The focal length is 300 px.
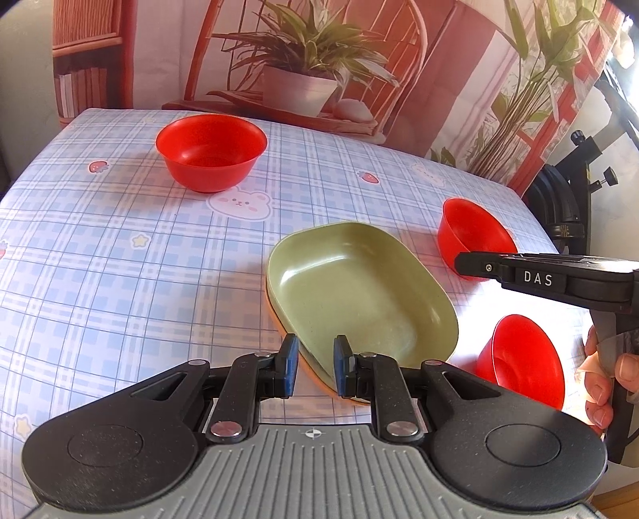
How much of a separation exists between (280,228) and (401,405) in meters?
0.225

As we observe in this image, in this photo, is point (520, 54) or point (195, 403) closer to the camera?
point (195, 403)

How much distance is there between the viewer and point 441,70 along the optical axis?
434 millimetres

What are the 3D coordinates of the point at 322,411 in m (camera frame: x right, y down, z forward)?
(0.005, 0.094, 0.185)

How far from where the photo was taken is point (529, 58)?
0.380 metres

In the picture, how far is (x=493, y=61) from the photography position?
1.319ft

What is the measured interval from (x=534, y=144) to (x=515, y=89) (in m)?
0.178

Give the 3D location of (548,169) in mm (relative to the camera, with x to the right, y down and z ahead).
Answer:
(715, -308, 670)

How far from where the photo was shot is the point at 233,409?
0.067m

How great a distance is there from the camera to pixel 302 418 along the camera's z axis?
179 mm

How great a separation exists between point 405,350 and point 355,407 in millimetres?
54

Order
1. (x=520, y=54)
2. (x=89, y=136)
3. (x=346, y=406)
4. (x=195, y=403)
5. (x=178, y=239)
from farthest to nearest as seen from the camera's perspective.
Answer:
(x=520, y=54) → (x=89, y=136) → (x=178, y=239) → (x=346, y=406) → (x=195, y=403)

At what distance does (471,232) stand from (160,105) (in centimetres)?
54.9

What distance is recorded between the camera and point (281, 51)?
0.395 m

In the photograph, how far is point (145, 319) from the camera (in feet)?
0.617

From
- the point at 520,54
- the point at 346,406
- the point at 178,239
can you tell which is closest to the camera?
the point at 346,406

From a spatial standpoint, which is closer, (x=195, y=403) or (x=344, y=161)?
(x=195, y=403)

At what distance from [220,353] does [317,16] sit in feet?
1.608

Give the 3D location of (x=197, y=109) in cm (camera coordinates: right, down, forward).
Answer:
(-21.5, -29.8, 46.7)

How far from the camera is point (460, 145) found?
582mm

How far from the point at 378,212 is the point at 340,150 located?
0.433ft

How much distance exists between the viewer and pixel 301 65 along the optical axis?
16.54 inches

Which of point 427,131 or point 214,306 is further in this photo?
point 427,131
